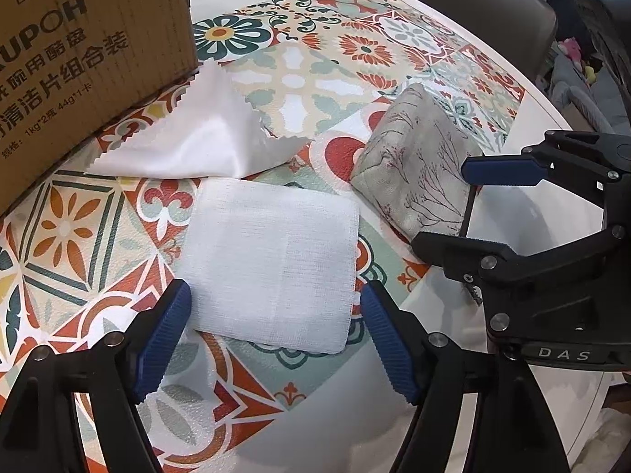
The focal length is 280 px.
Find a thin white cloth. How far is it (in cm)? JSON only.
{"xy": [267, 256], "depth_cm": 12.6}
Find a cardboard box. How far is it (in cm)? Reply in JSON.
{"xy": [83, 57], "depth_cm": 11.1}
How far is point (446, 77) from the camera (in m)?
0.21
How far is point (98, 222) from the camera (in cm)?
13.4
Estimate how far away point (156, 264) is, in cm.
12.7
